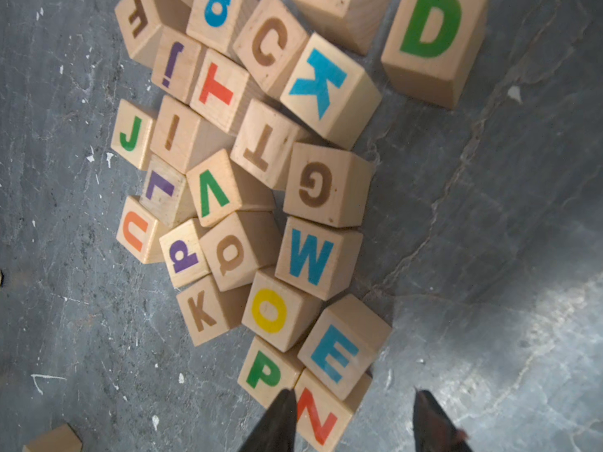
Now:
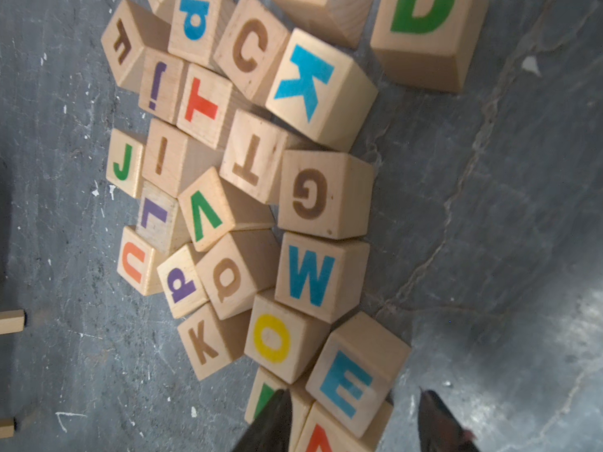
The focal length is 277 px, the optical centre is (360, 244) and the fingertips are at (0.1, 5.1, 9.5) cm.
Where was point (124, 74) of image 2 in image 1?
[138, 48]
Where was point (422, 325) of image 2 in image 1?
[403, 309]
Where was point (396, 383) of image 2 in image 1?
[376, 358]
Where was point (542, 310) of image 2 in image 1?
[505, 303]
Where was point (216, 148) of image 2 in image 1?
[228, 132]
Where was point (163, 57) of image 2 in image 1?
[180, 38]
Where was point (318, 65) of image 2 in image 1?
[332, 70]
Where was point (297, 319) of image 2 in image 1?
[294, 295]
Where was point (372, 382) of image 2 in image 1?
[358, 353]
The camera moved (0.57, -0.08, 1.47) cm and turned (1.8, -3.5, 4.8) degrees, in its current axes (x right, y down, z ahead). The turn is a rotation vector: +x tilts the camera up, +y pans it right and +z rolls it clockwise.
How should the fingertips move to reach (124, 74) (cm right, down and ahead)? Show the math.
Same point in image 1: (138, 48)
Lens distortion: small
Without the rotation = (138, 48) rotated by (-1.8, 3.5, -4.8) degrees = (155, 86)
Parallax in x = 155 - 124 = 31 px
Pixels from centre = 155 - 360 = -205 px
Depth = (focal length * move right - pixels from centre * move ahead) / parallax = (277 * 0.57 - (-205) * 1.47) / 31 = (157.89 - (-301.35)) / 31 = 459.24 / 31 = 14.8 cm
Right of the camera ≈ -12.6 cm
Down from the camera ≈ -8.5 cm
Offset = (right, down, depth) - fingertips = (-12.6, -8.5, 14.8) - (0.1, 5.1, 9.5) = (-12.7, -13.6, 5.3) cm
Between the fingers? no
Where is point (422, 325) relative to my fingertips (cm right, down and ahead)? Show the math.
Same point in image 1: (403, 309)
Lens distortion: small
Without the rotation = (403, 309) rotated by (-1.8, 3.5, -4.8) degrees = (427, 314)
Parallax in y = 314 - 325 = -11 px
Pixels from centre = 314 - 244 = 70 px
Depth = (focal length * move down - pixels from centre * move ahead) / parallax = (277 * (-0.08) - 70 * 1.47) / (-11) = (-22.16 - 102.9) / (-11) = -125.06 / (-11) = 11.4 cm
Right of the camera ≈ 2.6 cm
Down from the camera ≈ 3.1 cm
Offset = (right, down, depth) - fingertips = (2.6, 3.1, 11.4) - (0.1, 5.1, 9.5) = (2.5, -2.0, 1.9) cm
Between the fingers? no
